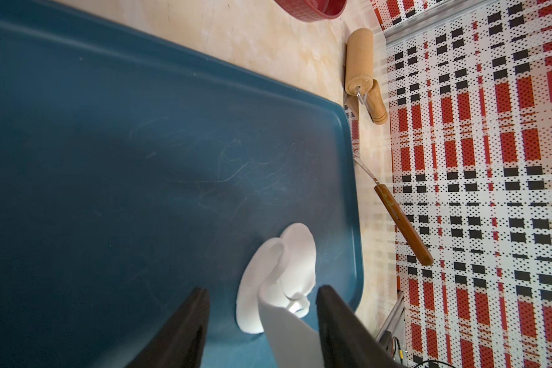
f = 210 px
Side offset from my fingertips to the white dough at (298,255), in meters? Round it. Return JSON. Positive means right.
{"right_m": 0.04}
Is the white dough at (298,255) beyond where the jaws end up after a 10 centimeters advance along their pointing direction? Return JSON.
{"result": false}
